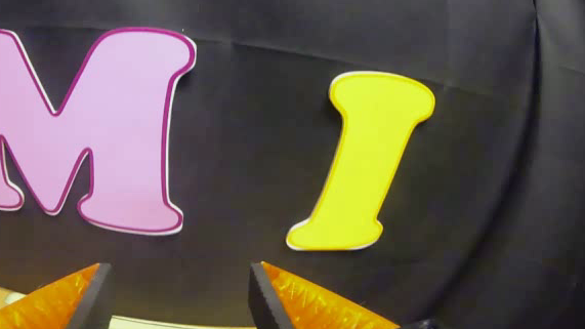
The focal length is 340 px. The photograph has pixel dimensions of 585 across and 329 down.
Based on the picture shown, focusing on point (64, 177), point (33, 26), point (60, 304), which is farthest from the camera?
point (64, 177)

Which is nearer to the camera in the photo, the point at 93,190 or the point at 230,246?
the point at 93,190

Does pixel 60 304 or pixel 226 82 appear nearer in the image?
pixel 60 304

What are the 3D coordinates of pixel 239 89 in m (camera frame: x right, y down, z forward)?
(-0.057, -0.093, 0.352)

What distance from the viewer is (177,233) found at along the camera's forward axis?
0.41m

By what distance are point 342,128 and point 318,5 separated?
165 millimetres

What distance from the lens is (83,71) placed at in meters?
0.30

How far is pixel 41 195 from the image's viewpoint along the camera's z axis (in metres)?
0.34

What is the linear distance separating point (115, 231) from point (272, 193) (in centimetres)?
21.9

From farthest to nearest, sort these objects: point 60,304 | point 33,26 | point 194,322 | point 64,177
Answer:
point 194,322 → point 64,177 → point 33,26 → point 60,304

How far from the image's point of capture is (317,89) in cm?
37.3

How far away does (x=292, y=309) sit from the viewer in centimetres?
11.2

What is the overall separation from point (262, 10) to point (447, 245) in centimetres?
54.3

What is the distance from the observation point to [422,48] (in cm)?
39.2

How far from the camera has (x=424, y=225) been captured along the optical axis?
1.708ft

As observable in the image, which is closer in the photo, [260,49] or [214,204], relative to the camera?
[260,49]

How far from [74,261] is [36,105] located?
11.35 inches

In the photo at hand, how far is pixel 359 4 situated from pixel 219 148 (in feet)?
0.85

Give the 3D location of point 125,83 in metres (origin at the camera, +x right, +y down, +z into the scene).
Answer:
(-0.178, -0.100, 0.314)

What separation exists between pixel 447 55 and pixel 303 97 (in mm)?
230

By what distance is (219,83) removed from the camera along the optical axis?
34.4 centimetres

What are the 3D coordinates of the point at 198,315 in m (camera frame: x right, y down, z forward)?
(-0.143, 0.309, 0.519)

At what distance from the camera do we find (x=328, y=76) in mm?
370
